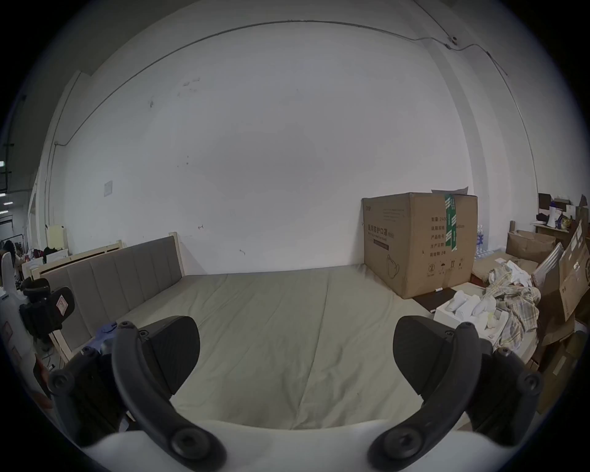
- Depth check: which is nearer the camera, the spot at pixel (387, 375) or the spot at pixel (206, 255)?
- The spot at pixel (387, 375)
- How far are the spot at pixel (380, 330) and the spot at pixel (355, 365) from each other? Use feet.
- 0.6 feet
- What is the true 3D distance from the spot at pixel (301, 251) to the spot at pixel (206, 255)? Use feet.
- 2.5 feet
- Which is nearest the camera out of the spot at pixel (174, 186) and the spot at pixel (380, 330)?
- The spot at pixel (380, 330)
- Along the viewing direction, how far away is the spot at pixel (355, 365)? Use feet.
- 1.3 feet
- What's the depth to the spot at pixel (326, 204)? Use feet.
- 4.0 feet
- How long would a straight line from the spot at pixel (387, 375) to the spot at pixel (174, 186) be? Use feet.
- 5.7 feet
